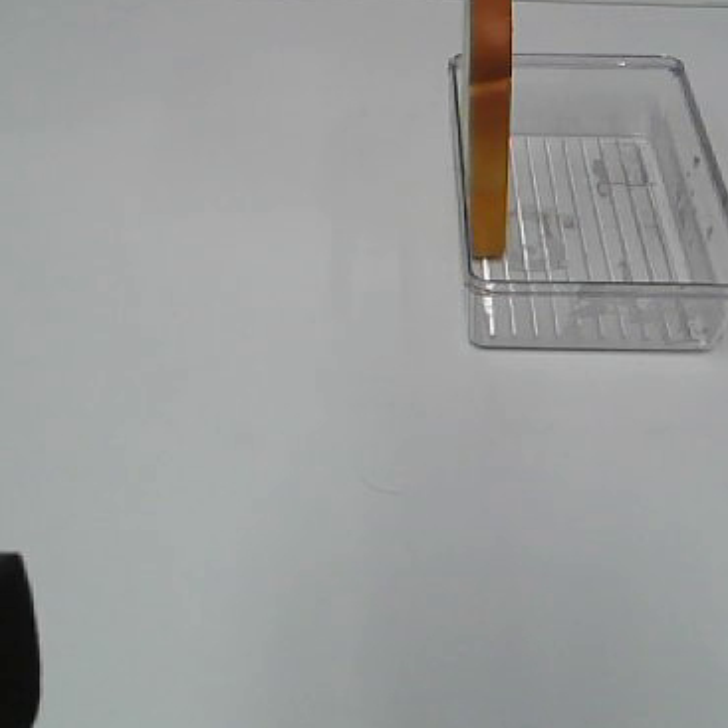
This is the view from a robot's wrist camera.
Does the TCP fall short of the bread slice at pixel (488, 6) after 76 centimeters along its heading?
No
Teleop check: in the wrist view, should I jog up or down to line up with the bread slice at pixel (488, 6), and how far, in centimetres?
up by 6.4
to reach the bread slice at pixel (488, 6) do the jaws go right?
Yes
